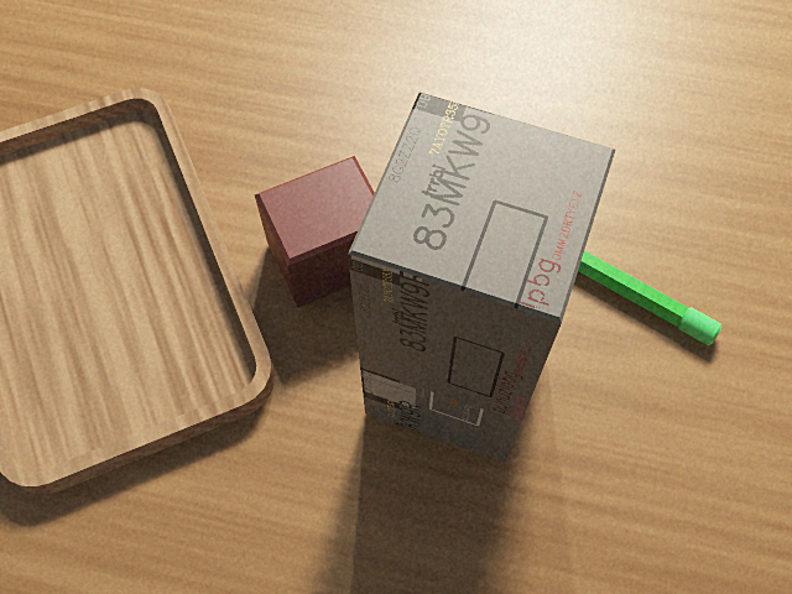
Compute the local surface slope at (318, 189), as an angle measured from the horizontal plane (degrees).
about 0 degrees
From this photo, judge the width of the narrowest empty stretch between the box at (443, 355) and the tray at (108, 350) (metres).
about 0.03 meters
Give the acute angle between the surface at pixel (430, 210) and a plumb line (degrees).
about 90 degrees
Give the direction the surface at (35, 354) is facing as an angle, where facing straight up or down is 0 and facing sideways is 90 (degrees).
about 0 degrees
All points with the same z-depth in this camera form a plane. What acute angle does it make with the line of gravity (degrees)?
about 65 degrees
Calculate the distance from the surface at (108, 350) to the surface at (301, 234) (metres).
about 0.08 meters
